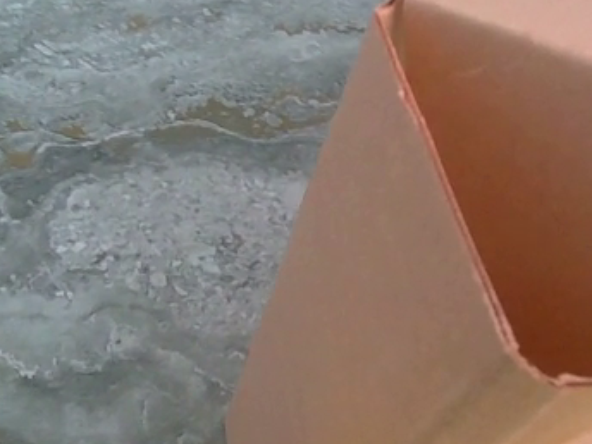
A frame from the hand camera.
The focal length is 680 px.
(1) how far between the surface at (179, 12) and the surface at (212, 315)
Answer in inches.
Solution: My estimate is 4.2 in.
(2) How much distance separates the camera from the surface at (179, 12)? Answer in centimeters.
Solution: 21.7 cm, roughly.
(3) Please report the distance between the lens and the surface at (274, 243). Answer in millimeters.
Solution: Maybe 175 mm.
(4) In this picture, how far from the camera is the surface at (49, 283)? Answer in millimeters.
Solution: About 151 mm from the camera.
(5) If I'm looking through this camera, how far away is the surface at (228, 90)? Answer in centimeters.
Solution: Around 20.3 cm.
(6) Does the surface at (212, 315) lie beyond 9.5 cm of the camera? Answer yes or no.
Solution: yes
